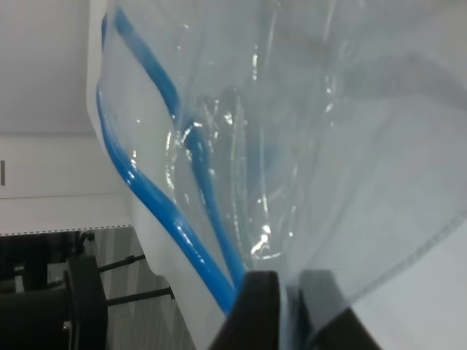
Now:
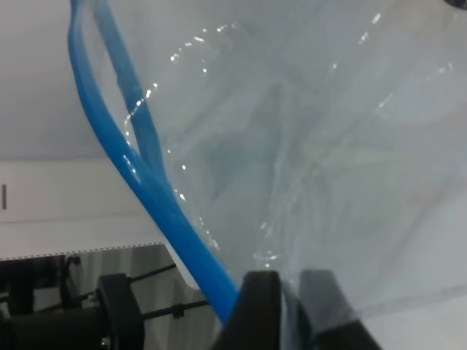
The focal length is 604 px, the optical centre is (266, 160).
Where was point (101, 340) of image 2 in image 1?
[63, 324]
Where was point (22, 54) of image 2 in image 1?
[5, 28]
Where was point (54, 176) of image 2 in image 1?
[53, 153]
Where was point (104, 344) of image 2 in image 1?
[65, 328]
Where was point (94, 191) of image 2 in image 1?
[93, 169]
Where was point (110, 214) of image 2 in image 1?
[109, 193]
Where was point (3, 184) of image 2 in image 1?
[2, 160]
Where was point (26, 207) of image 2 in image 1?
[25, 184]
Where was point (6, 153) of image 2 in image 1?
out of view
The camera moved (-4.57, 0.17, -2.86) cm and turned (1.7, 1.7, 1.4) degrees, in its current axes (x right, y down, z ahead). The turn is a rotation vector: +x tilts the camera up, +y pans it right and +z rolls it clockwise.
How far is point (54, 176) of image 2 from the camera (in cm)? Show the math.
Same point in image 1: (53, 153)
Lens distortion: small
Corrected for the turn = (53, 153) rotated by (-1.7, -1.7, -1.4) degrees = (33, 176)
Parallax in x = 33 - 54 = -21 px
Pixels from centre = 33 - 266 = -233 px
Depth = (focal length * move right - pixels from centre * move ahead) / parallax = (604 * (-4.57) - (-233) * (-2.86)) / (-21) = (-2760.28 - 666.38) / (-21) = -3426.66 / (-21) = 163.2 cm
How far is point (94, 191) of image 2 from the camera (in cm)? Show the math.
Same point in image 1: (93, 169)
Lens distortion: small
Corrected for the turn = (93, 169) rotated by (-1.7, -1.7, -1.4) degrees = (74, 192)
Parallax in x = 74 - 94 = -20 px
Pixels from centre = 74 - 266 = -192 px
Depth = (focal length * move right - pixels from centre * move ahead) / parallax = (604 * (-4.57) - (-192) * (-2.86)) / (-20) = (-2760.28 - 549.12) / (-20) = -3309.4 / (-20) = 165.5 cm
